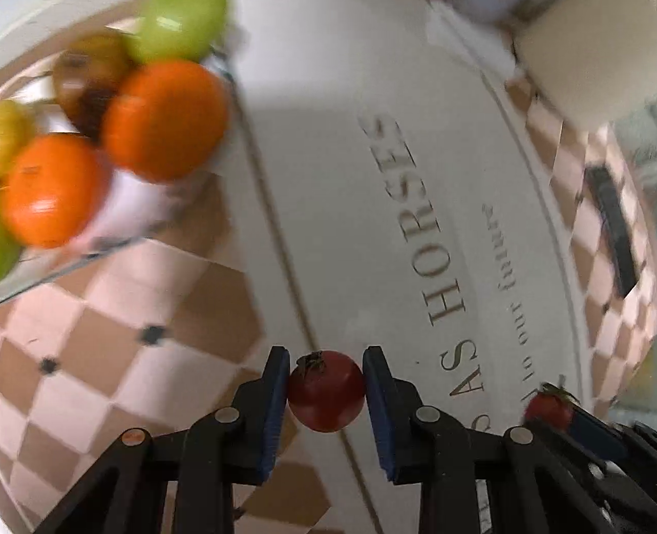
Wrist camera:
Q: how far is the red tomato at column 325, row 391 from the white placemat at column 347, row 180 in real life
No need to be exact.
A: 135mm.
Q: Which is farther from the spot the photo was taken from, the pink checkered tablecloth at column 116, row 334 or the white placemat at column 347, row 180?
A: The white placemat.
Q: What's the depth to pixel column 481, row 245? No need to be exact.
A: 214mm.
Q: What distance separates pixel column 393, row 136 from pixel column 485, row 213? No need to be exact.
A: 91mm.
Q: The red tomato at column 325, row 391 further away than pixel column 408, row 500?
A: No.
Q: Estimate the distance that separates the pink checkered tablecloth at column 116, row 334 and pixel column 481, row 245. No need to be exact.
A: 252mm.
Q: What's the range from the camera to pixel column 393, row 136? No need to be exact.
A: 210mm.
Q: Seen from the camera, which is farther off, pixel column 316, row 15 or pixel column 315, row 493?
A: Pixel column 316, row 15.
